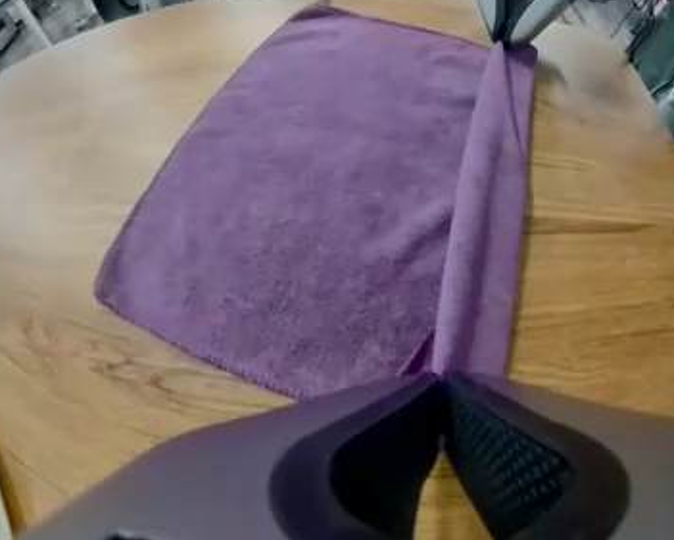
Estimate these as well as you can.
Prompt: Looking at this photo, is the spot at (x=669, y=368) or the spot at (x=663, y=223) farther from where the picture was taken?
Response: spot at (x=663, y=223)

Prompt: Looking at this photo, is the spot at (x=523, y=143) or the spot at (x=555, y=273) farther from where the picture was taken?
Response: spot at (x=523, y=143)

Prompt: Looking at this photo, is the spot at (x=507, y=285) or the spot at (x=436, y=166) farther from where the picture was taken?
Response: spot at (x=436, y=166)

Prompt: What's the distance to the spot at (x=494, y=250) from the camera position, in centimeters? Number only.
Response: 13.4

Prompt: Now find how far the spot at (x=523, y=143) is from the spot at (x=669, y=368). I need it in centimeters. Number only.
Response: 17.5

Prompt: what is distance between the spot at (x=507, y=285) and the spot at (x=494, y=250)
I need it in centimeters. Number only.
Response: 2.0

